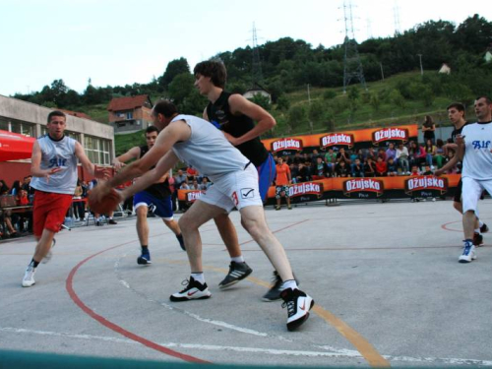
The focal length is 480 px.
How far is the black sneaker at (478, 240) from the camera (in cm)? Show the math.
Edge pixels: (477, 232), (477, 246)
Real size parallel to the image plane ≈ 19.0 cm
Size in the image = 246 - 232 = 14 px
Distance = focal length * real size / size in the image = 480 * 19.0 / 14 = 651.4 cm
